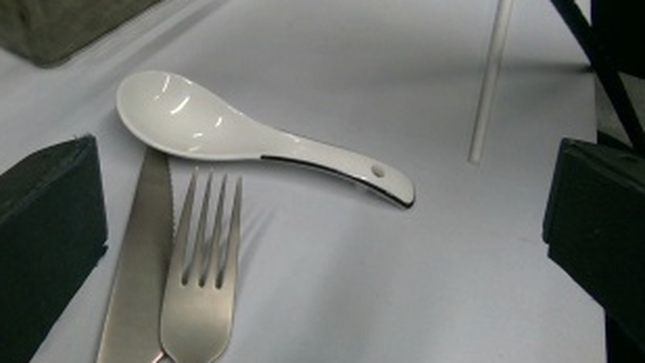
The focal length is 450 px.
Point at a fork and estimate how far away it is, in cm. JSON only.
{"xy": [199, 295], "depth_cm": 15.6}
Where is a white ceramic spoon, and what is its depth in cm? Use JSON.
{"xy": [178, 117], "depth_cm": 20.5}
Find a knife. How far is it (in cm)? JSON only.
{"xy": [132, 351], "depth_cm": 14.0}
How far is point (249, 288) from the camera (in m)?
0.16
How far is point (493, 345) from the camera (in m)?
0.16
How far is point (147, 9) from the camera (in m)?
0.28
